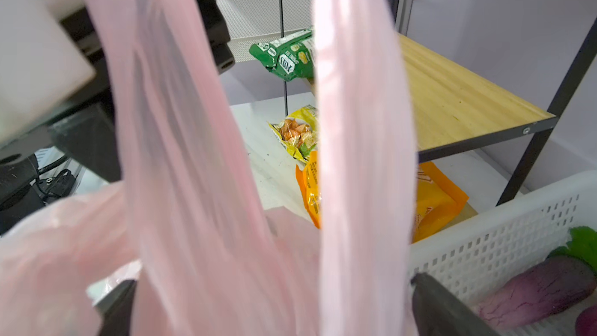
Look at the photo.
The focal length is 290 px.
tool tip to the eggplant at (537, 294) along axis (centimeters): 11.9
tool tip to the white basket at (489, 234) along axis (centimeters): 14.3
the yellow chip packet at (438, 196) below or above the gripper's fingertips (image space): above
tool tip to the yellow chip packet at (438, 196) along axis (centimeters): 20.6
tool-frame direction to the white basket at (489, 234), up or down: down
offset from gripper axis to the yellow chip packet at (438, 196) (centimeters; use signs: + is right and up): 20.0, -13.5
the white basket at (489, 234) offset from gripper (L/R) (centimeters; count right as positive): 21.6
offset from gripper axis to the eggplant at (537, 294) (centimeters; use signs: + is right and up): 26.5, -17.8
